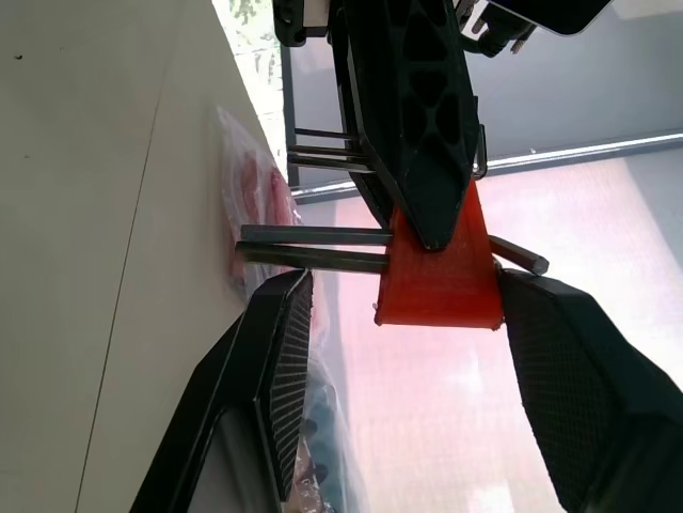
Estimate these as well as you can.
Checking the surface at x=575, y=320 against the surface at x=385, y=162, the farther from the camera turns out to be the surface at x=385, y=162.
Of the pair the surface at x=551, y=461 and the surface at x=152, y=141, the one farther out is the surface at x=152, y=141.
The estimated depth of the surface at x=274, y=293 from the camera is 0.084 m.
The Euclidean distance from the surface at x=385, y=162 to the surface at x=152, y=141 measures 0.312 m.
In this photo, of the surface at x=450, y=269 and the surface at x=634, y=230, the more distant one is the surface at x=634, y=230.
